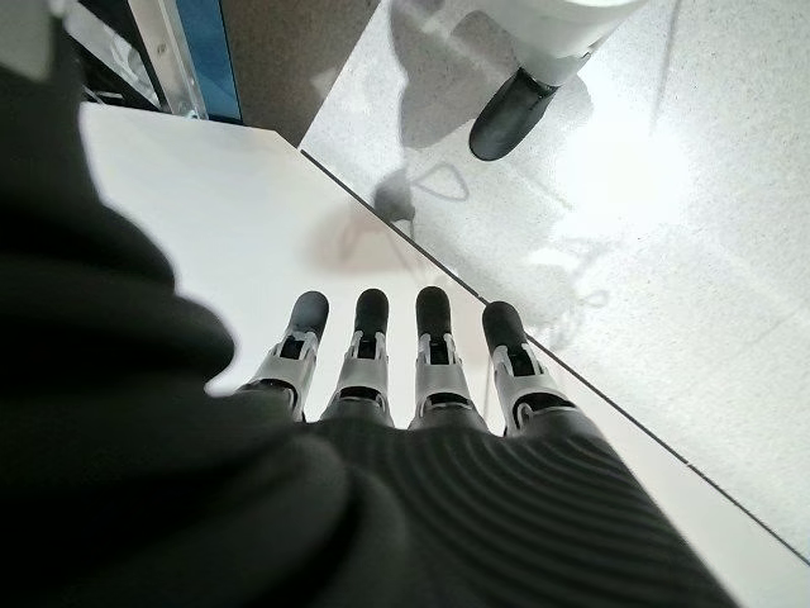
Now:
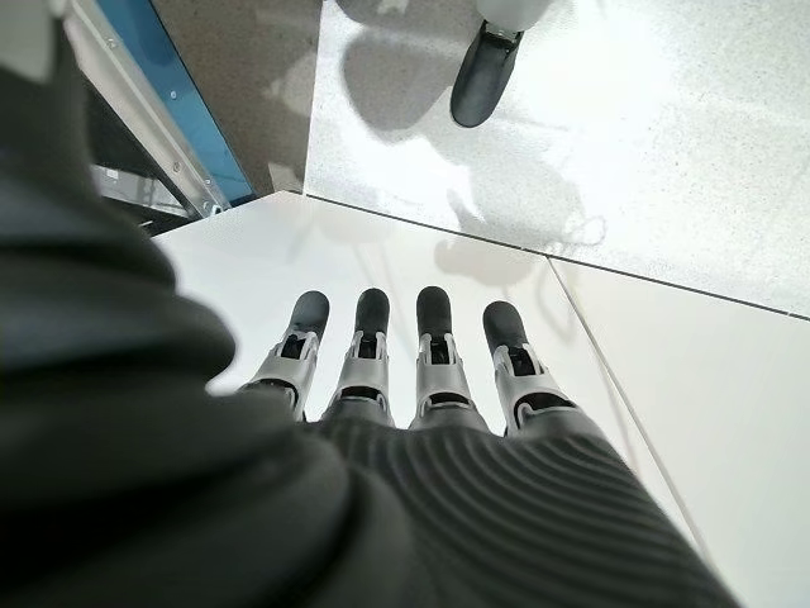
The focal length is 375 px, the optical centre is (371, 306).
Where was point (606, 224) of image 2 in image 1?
[563, 309]
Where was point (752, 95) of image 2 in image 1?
[743, 250]
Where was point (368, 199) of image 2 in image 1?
[358, 182]
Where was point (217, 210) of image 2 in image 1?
[193, 116]
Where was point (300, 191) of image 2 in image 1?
[296, 144]
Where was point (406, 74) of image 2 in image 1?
[444, 79]
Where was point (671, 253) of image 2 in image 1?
[608, 362]
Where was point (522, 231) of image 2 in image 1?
[486, 280]
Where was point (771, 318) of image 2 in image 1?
[666, 460]
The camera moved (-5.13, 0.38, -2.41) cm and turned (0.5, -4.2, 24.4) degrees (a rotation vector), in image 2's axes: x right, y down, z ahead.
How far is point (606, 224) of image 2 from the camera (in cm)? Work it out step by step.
Same point in image 1: (563, 309)
Lens distortion: small
Corrected for the turn = (563, 309) rotated by (-0.5, 4.2, -24.4) degrees = (582, 224)
Shift in x = 582 - 606 = -24 px
Pixels from centre = 582 - 371 = 211 px
Depth = (focal length * move right - pixels from centre * move ahead) / shift = (375 * (-5.13) - 211 * (-2.41)) / (-24) = (-1923.75 - (-508.51)) / (-24) = -1415.24 / (-24) = 59.0 cm
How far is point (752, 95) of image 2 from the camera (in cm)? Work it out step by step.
Same point in image 1: (743, 250)
Lens distortion: too large to triangulate
Estimated depth: about 46.7 cm
